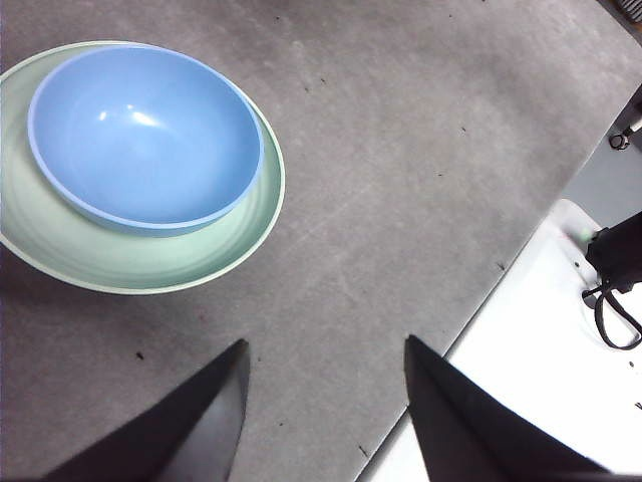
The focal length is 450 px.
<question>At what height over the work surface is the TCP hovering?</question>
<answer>8 in</answer>
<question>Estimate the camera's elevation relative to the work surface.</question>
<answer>12 in</answer>
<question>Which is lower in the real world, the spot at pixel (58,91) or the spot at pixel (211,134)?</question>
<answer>the spot at pixel (211,134)</answer>
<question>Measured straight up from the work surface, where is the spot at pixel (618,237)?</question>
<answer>1 in</answer>
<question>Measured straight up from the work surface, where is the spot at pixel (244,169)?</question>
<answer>1 in</answer>
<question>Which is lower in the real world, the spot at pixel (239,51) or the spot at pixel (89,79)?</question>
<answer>the spot at pixel (239,51)</answer>
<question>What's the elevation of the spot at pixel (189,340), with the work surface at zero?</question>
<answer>0 in</answer>
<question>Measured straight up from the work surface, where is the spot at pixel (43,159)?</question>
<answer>1 in</answer>
